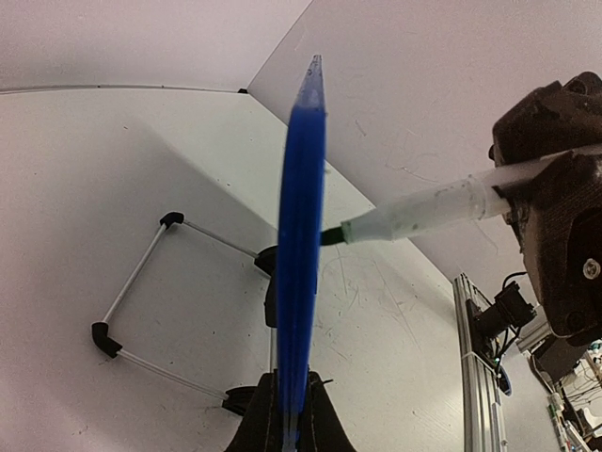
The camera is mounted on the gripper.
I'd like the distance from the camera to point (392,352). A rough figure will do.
0.37 m
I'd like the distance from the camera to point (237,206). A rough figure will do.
0.39 m
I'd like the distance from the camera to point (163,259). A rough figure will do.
0.26 m
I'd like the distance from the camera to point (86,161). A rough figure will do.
0.28 m
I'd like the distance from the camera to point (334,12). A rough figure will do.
0.68 m
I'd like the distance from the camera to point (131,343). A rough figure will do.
0.19 m
